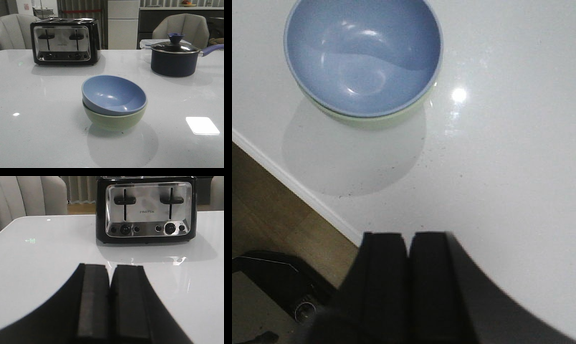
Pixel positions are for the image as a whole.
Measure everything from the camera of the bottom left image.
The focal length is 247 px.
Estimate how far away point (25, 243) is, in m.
0.69
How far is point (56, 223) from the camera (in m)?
0.85
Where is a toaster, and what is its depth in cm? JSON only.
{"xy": [146, 207], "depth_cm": 62.1}
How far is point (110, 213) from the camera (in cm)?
62.6
